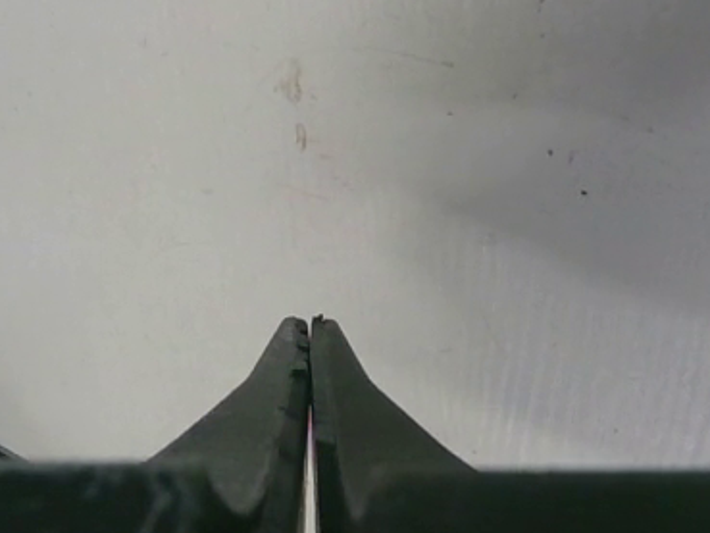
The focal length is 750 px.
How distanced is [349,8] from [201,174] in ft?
0.236

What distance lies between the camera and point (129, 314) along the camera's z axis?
0.266m

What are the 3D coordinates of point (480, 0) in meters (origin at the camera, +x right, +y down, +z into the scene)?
(0.026, -0.054, 0.153)

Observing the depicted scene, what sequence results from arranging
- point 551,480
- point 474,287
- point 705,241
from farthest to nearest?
point 474,287 → point 705,241 → point 551,480

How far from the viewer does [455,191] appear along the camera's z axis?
0.174 metres

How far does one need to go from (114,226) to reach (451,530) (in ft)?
0.770

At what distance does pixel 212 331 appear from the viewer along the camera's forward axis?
24.4 cm

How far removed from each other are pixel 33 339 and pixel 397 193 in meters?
0.201

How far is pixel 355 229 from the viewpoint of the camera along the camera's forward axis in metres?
0.195

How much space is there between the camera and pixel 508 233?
0.563 feet

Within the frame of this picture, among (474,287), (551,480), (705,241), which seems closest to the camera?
(551,480)

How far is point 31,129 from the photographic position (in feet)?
0.831

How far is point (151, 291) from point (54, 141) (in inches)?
2.39

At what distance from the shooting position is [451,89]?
16.4cm

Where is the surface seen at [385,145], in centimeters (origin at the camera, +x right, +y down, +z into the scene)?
(0.7, -2.9, 17.9)

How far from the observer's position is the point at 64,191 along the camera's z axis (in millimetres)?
258

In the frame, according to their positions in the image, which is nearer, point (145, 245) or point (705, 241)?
point (705, 241)

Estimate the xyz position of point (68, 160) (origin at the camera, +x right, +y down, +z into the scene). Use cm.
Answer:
(-9.8, -3.6, 24.9)

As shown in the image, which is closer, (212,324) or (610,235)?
(610,235)

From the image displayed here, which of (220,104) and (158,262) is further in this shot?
(158,262)

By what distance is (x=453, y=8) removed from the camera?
0.514 feet

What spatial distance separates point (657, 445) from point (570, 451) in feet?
0.070

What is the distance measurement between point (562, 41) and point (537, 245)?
0.045 metres
